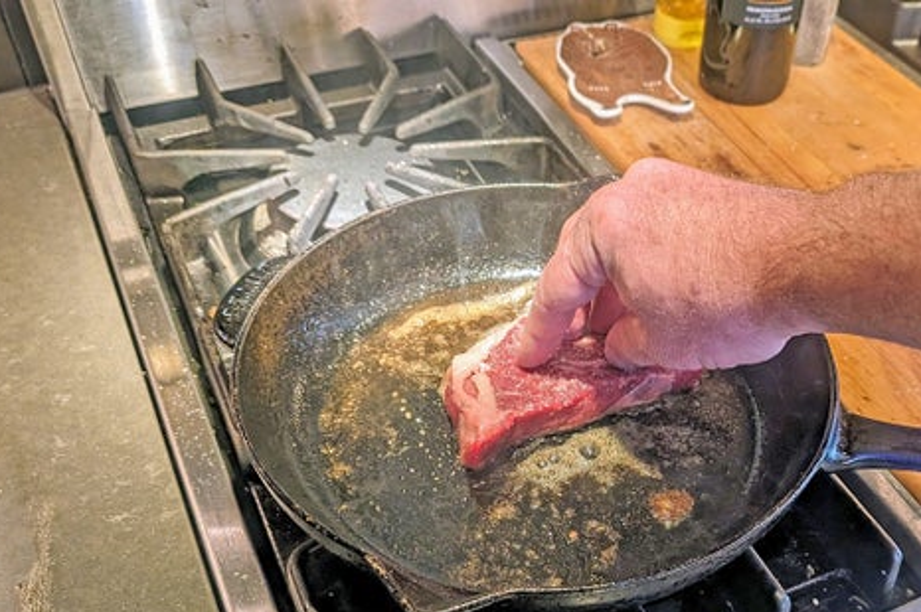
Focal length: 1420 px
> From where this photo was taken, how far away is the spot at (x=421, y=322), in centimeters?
about 75 cm
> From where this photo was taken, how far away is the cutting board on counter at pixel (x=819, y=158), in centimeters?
about 88 cm
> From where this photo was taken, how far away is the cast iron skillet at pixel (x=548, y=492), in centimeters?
about 67 cm
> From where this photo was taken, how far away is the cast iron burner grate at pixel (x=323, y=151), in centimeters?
about 84 cm
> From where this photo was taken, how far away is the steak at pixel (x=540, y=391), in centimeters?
about 68 cm
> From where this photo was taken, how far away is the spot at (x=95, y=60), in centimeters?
about 85 cm
